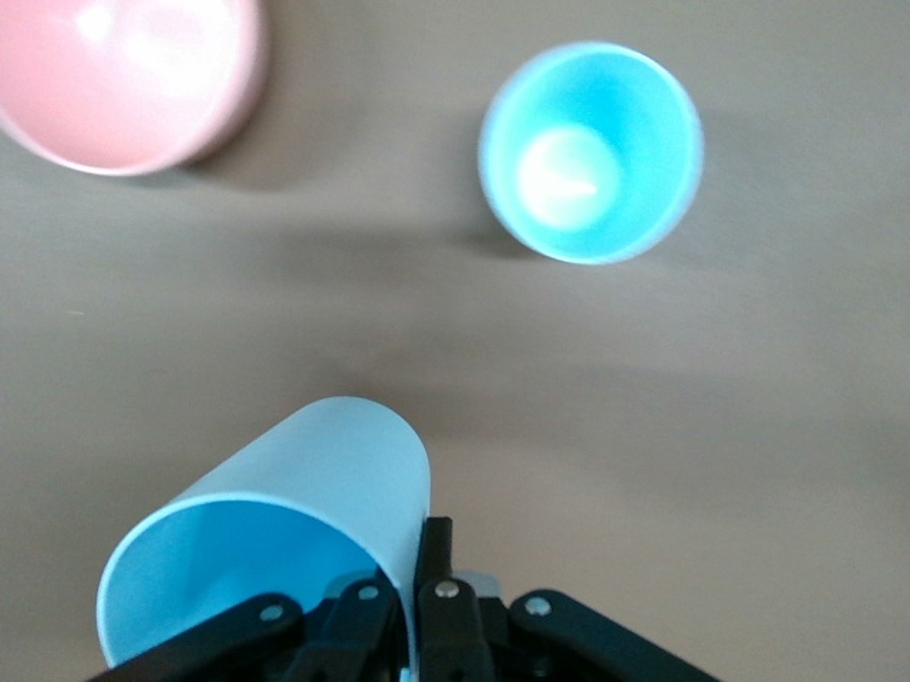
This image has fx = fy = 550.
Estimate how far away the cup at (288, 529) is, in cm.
13.2
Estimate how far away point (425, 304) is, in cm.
30.3
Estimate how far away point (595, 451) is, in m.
0.310
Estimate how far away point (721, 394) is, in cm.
29.7
